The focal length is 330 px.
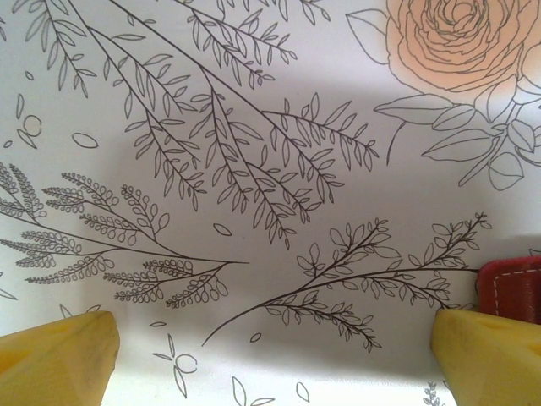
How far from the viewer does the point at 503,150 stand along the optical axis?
0.279 ft

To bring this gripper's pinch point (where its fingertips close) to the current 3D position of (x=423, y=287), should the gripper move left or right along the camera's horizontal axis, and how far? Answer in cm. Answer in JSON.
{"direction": "right", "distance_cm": 4.0}

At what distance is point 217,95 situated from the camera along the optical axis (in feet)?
0.294

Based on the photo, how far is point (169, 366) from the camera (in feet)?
0.334

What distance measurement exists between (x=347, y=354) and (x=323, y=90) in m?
0.075

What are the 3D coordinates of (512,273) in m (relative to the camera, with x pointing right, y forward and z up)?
(0.062, 0.084, -0.018)

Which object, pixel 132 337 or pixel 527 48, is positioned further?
pixel 132 337

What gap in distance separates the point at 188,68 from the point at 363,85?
0.047 meters

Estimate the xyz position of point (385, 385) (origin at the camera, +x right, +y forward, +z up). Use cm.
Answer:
(3.3, 9.6, -5.4)

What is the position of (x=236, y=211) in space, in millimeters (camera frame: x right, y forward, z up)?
(-10, 93, -2)

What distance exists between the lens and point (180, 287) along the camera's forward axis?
0.098 meters

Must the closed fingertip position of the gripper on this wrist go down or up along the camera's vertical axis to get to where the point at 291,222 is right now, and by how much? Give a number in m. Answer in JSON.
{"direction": "up", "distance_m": 0.029}

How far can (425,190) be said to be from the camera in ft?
0.289

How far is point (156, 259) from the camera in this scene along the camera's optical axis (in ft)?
0.320

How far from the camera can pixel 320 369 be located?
97mm

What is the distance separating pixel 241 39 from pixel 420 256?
0.076 meters

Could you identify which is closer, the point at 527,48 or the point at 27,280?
the point at 527,48

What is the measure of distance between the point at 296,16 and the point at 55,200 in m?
0.087

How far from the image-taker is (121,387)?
10.4cm

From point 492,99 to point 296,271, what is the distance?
6.9cm

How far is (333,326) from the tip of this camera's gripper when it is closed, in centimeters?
1.6

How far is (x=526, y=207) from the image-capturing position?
86 millimetres

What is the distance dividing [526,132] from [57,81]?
0.420 feet

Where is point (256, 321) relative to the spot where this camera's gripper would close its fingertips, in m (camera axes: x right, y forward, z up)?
(-0.007, 0.004, -0.001)
